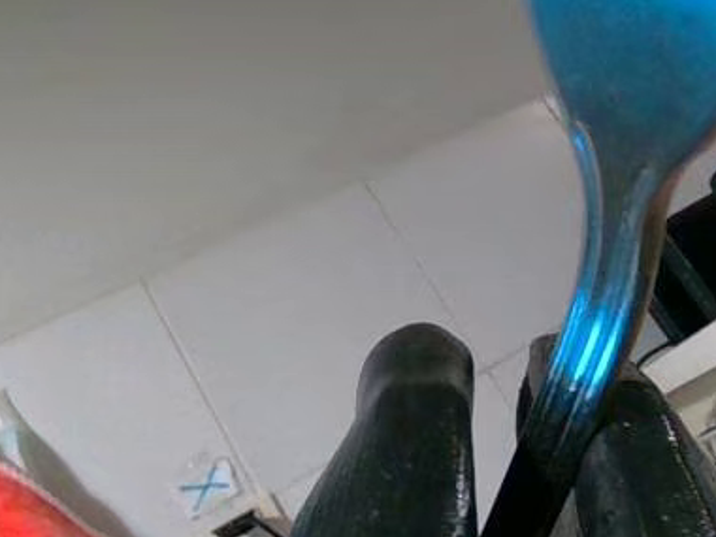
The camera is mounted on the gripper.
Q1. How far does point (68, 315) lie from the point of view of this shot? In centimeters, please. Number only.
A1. 91

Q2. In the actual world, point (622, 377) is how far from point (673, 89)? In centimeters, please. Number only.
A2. 3

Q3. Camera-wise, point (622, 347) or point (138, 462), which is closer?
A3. point (622, 347)

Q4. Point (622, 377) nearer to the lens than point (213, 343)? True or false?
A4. true

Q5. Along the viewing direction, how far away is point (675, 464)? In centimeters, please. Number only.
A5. 6

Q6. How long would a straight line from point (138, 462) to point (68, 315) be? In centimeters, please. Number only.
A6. 19

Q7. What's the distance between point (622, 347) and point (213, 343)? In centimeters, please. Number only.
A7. 85

